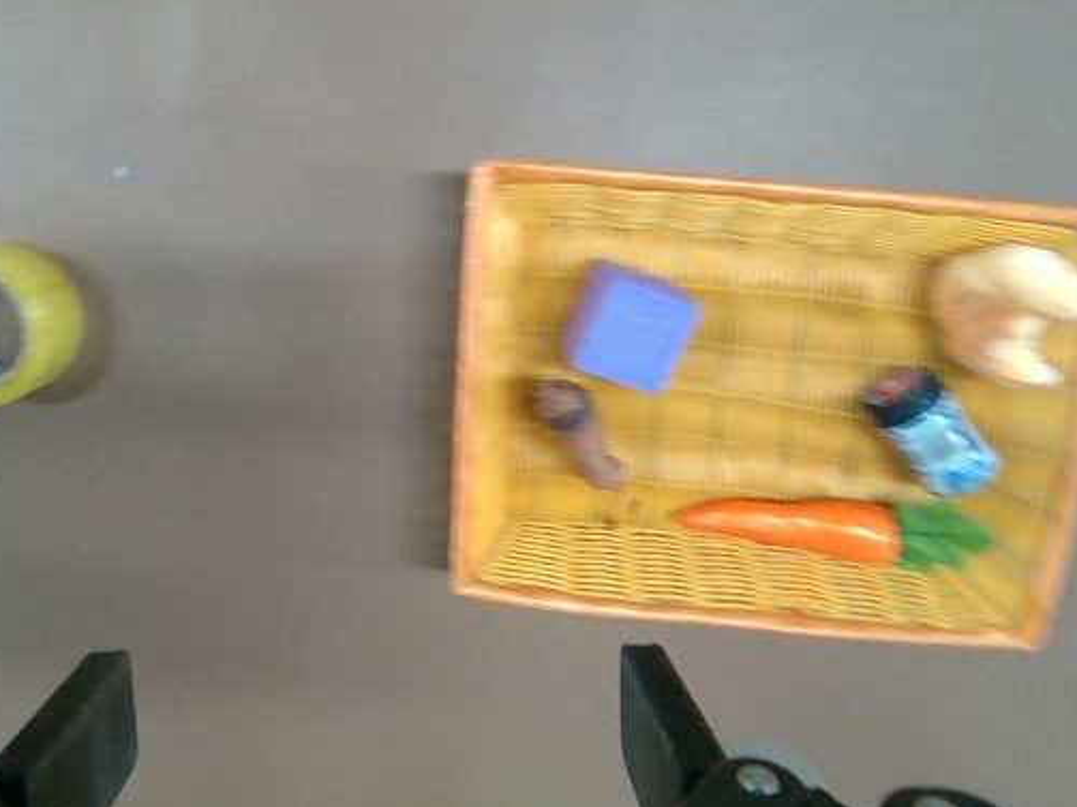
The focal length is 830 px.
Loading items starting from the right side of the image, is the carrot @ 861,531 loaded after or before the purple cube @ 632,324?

Before.

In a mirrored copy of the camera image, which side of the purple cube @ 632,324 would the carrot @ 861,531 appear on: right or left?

Left.

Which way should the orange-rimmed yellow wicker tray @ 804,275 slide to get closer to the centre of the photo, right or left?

Left.

